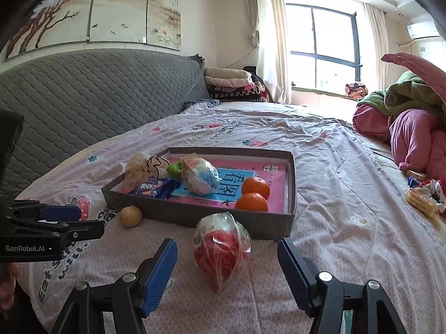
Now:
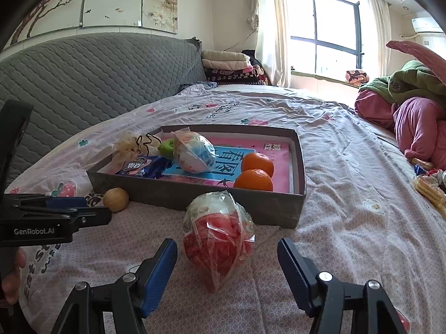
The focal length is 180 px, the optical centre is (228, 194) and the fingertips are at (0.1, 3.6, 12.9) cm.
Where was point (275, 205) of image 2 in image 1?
[270, 223]
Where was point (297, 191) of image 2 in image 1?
[289, 211]
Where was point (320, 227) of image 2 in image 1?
[308, 241]
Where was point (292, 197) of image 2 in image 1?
[284, 217]
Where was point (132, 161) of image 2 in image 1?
[144, 182]
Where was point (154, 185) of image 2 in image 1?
[166, 205]
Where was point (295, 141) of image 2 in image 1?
[291, 163]
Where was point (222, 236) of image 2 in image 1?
[225, 247]
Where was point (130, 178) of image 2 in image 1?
[144, 198]
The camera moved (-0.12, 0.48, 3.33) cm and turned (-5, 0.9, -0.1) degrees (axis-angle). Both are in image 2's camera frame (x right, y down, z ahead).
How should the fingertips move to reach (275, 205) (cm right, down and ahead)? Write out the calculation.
Same point in image 1: (270, 223)
Lens distortion: small
With the camera's turn undone = (270, 223) rotated by (5, -0.9, 0.1) degrees = (267, 207)
Disparity in x = 267 - 275 = -8 px, too small to triangulate
Estimated depth ~ 15.3 cm
Right of the camera = (x - centre x) * depth / focal length = (275 - 228) * 15.3 / 180 = 4.0 cm
Down from the camera = (y - centre y) * depth / focal length = (205 - 194) * 15.3 / 180 = 0.9 cm
From the fingertips = (right, down, depth) - fingertips = (4.0, 0.9, 15.3) - (0.1, 3.6, 12.9) = (3.9, -2.7, 2.4) cm
Between the fingers? no
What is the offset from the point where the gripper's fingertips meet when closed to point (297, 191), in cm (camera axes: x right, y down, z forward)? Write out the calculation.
Same point in image 1: (289, 211)
Lens distortion: too large to triangulate
Estimated depth ~ 18.3 cm
Right of the camera ~ 7.4 cm
Down from the camera ~ -0.3 cm
From the fingertips = (right, down, depth) - fingertips = (7.4, -0.3, 18.3) - (0.1, 3.6, 12.9) = (7.3, -3.9, 5.4) cm
Between the fingers? no
